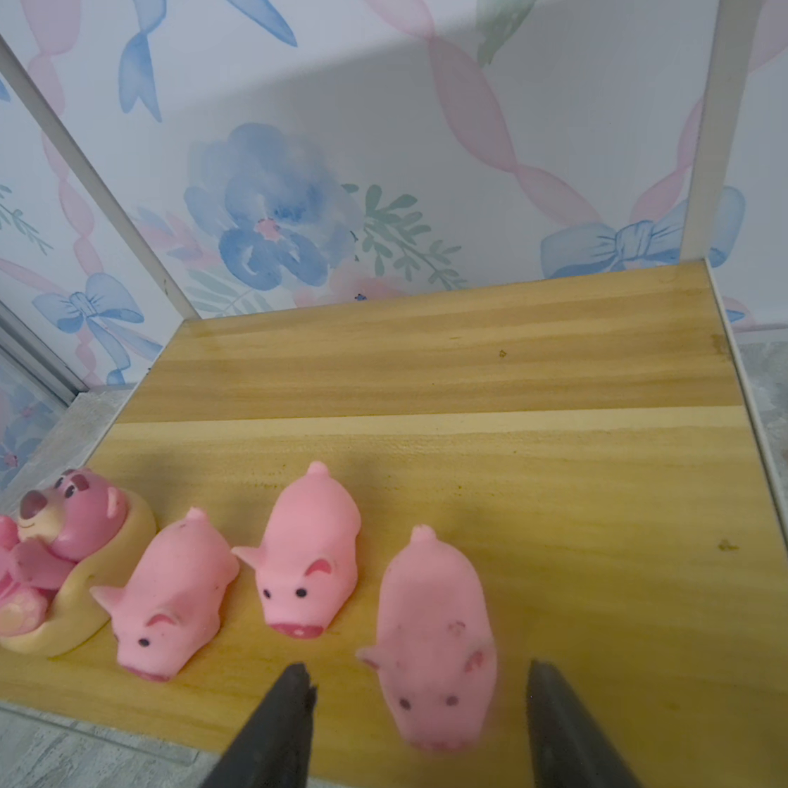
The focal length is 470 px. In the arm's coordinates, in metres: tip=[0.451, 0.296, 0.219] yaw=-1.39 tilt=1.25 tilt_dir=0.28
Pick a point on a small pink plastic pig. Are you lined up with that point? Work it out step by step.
Small pink plastic pig: at (434, 653)
Where the gripper would land if it went straight down: (452, 719)
Gap right in the image ≈ -0.003 m
Gap up in the image ≈ 0.012 m
Image right, in the arm's axes = (cos(yaw), sin(yaw)) = (cos(-1.39), sin(-1.39)) = (0.180, -0.984)
Image up, in the arm's axes = (-sin(yaw), cos(yaw)) = (0.984, 0.180)
Move = gap right * image right + gap up * image up = -0.003 * (0.180, -0.984) + 0.012 * (0.984, 0.180) = (0.011, 0.005) m
Target = tip + move = (0.451, 0.296) + (0.011, 0.005) = (0.462, 0.301) m
Length of the move = sqrt(0.011^2 + 0.005^2) = 0.012 m
Lined up (within 0.02 m)? 0.012 < 0.02, so yes
